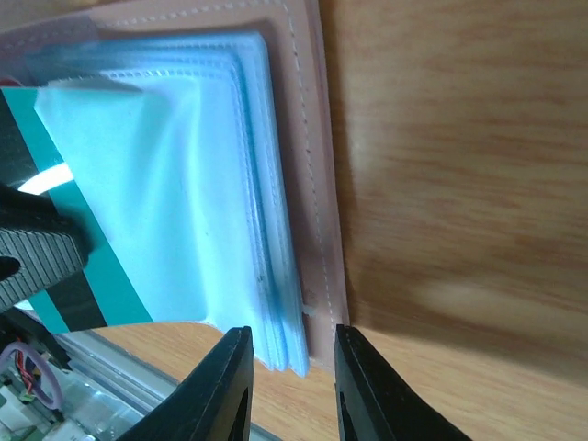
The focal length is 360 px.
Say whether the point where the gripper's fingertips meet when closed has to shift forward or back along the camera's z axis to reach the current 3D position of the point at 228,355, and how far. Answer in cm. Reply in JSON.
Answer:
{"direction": "back", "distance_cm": 2.0}

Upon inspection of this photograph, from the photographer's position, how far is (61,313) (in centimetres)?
11.7

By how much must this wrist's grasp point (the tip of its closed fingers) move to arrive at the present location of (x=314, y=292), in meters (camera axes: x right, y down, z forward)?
(0.006, -0.014, 0.001)

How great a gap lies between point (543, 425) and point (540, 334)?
32 mm

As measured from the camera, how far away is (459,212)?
2.65 inches

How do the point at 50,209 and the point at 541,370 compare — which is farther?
the point at 50,209

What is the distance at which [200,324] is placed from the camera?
0.158m

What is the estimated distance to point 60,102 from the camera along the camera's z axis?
0.082 m

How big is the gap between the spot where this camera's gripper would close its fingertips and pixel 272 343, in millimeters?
12

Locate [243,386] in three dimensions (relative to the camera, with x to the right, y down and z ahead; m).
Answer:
(-0.012, 0.041, 0.087)

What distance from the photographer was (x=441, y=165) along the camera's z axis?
0.064 m

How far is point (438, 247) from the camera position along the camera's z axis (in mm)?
74

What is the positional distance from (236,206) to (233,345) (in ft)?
0.105

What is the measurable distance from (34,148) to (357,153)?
7.9 cm

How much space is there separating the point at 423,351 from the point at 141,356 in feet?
0.675

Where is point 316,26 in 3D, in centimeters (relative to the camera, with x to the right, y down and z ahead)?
(0.4, -3.3, 6.1)

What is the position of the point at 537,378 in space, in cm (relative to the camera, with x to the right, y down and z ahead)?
(5.5, 3.6, 8.0)

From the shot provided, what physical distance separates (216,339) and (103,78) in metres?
0.114

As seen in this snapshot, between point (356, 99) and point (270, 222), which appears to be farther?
point (270, 222)

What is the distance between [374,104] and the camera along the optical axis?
64mm

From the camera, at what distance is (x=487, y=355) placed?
0.084 metres

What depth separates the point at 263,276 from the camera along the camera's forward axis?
0.307 ft

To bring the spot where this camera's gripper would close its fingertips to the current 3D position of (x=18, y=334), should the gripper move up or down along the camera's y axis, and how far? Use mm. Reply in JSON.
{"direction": "down", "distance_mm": 89}
